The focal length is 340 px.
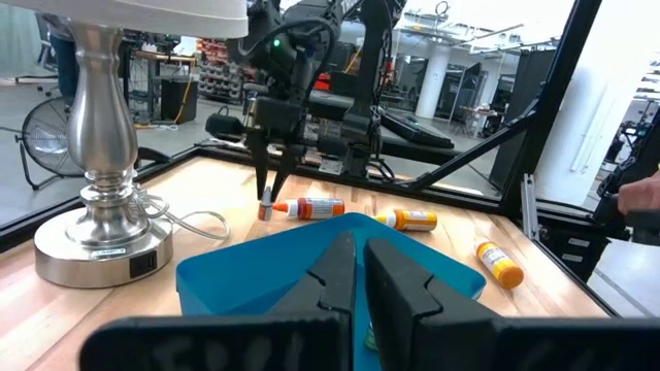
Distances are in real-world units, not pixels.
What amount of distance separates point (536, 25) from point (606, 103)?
5.714 feet

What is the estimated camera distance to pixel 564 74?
0.721m

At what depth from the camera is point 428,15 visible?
14.467 ft

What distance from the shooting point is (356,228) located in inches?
17.74

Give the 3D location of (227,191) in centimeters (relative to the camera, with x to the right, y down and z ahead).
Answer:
(-21.6, 0.5, 68.3)

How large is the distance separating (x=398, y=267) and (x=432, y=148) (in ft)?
5.886

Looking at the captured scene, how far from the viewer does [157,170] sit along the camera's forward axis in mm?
691

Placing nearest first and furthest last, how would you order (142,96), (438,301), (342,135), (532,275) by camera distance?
(438,301) < (532,275) < (342,135) < (142,96)

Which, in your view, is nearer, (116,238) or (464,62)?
(116,238)

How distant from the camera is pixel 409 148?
5.832 feet

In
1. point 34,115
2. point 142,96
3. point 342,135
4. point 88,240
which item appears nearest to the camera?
point 88,240

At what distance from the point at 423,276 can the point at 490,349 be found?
3.6cm

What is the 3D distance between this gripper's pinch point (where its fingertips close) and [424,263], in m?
0.316

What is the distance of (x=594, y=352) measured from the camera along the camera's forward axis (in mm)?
37

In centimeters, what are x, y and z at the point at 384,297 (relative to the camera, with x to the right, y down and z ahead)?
(1.2, 2.6, 8.1)

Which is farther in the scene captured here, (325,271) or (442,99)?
(442,99)

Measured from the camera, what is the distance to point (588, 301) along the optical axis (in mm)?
537

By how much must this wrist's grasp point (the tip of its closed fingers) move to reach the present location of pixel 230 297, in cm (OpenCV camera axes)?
(-10.9, 8.6, 21.2)

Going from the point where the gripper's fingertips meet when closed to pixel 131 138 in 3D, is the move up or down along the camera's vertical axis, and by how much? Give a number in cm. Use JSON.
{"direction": "up", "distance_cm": 7.5}

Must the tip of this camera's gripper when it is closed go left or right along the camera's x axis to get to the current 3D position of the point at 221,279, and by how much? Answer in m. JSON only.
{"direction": "left", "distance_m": 0.119}

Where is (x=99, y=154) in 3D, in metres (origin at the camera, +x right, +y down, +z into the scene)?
(-0.245, -0.037, 0.348)

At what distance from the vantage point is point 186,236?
0.497 metres

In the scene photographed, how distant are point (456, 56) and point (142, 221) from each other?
471.3 cm

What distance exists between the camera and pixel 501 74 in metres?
4.276

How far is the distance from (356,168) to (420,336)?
0.817 m

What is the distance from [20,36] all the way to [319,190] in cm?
461.1

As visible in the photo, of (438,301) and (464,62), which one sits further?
(464,62)
